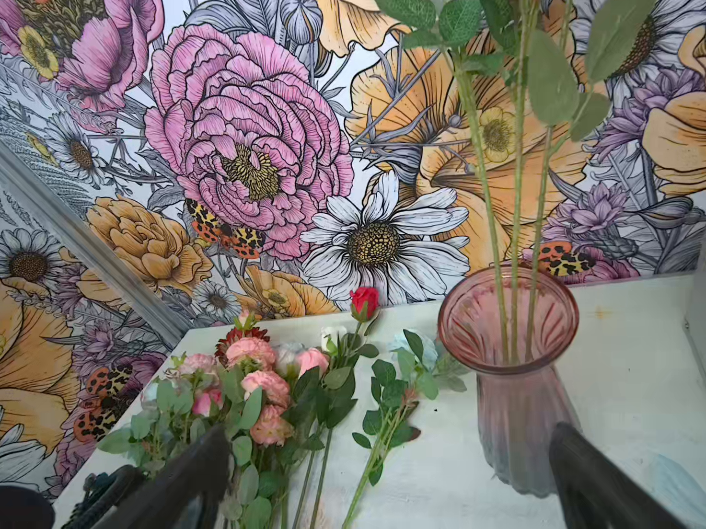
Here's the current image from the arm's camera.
Query: From the tips of the fingers, how far is it to the green stem located at (329, 428) in centimetres?
Result: 42.5 centimetres
Query: from the fingertips, is the vase under 10 centimetres away
Result: no
